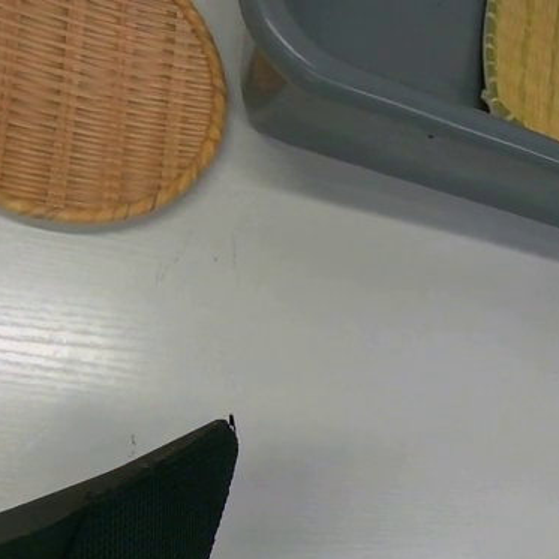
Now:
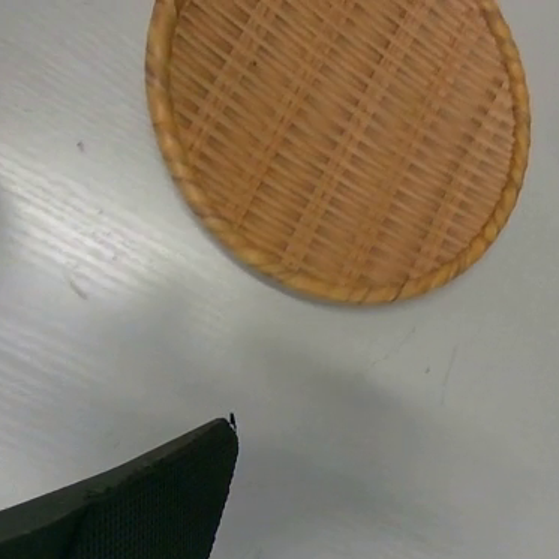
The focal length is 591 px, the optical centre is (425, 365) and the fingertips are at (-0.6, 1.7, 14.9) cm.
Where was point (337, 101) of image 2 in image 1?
[44, 69]
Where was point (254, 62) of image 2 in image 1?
out of view
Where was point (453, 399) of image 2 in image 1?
[246, 277]
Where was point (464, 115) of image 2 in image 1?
[156, 49]
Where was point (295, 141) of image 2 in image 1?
[21, 110]
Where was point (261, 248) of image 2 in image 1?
[24, 197]
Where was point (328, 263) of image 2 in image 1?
[88, 194]
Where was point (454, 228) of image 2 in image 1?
[184, 139]
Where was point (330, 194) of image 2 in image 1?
[69, 143]
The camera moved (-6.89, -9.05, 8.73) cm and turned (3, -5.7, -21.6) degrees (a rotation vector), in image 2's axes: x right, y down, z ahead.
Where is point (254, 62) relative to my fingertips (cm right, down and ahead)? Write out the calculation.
Match in image 1: out of view, so can't triangulate
Depth by eye: about 25.4 cm
Right of the camera: about -7.5 cm
Down from the camera: about -13.2 cm
Offset = (right, down, depth) - fingertips = (-7.5, -13.2, 25.4) - (-0.6, 1.7, 14.9) = (-6.9, -14.9, 10.5) cm
Would closing now pinch that exact spot? no
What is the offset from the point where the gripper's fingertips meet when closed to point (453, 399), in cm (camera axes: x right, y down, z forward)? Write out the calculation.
Match in image 1: (246, 277)
Lens distortion: small
With the camera's turn undone = (246, 277) rotated by (-3, 5.7, 21.6) degrees = (346, 262)
Disparity in y = 262 - 399 = -137 px
Pixels from centre = 262 - 365 = -103 px
Depth = (focal length * move down - pixels from centre * move ahead) / disparity = (591 * (-9.05) - (-103) * 8.73) / (-137) = (-5348.55 - (-899.19)) / (-137) = -4449.36 / (-137) = 32.5 cm
Right of the camera = (x - centre x) * depth / focal length = (453 - 425) * 32.5 / 591 = 1.5 cm
Down from the camera = (y - centre y) * depth / focal length = (399 - 365) * 32.5 / 591 = 1.9 cm
Offset = (right, down, depth) - fingertips = (1.5, 1.9, 32.5) - (-0.6, 1.7, 14.9) = (2.1, 0.2, 17.6) cm
Would closing now pinch that exact spot? no
